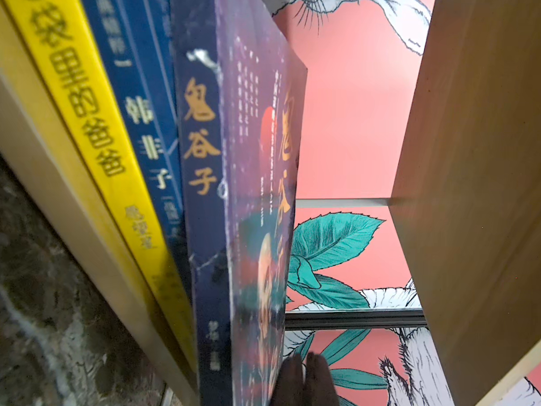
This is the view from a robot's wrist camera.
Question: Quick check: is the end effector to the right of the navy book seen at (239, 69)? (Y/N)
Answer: Y

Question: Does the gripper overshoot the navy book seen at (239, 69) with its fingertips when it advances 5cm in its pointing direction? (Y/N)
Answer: Y

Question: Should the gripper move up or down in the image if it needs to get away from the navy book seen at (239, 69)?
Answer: down

